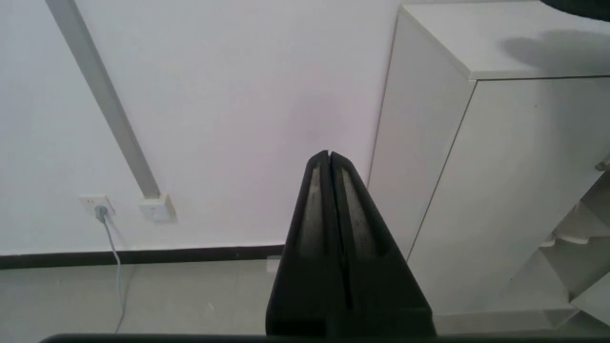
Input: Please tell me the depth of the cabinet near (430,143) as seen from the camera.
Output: 44.2 centimeters
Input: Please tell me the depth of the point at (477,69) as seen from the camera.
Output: 33.1 centimeters
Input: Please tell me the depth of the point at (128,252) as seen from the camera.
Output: 97.4 centimeters
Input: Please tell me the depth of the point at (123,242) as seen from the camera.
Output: 94.4 centimeters
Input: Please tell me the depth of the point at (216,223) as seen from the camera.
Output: 90.5 centimeters
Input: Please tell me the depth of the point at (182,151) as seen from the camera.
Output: 72.6 centimeters
